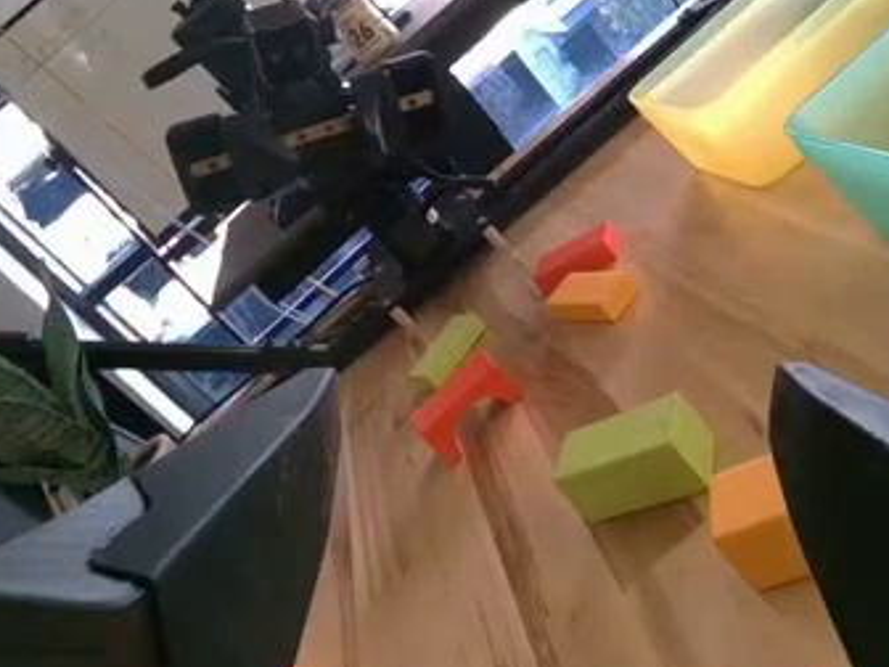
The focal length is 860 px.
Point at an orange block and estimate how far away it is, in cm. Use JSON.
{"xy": [758, 541], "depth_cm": 28.3}
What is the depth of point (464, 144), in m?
1.100
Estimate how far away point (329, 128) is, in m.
0.588
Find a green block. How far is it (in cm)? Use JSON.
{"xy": [633, 464], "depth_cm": 35.2}
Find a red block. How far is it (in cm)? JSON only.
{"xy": [480, 382], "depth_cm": 53.4}
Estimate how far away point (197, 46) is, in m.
0.629
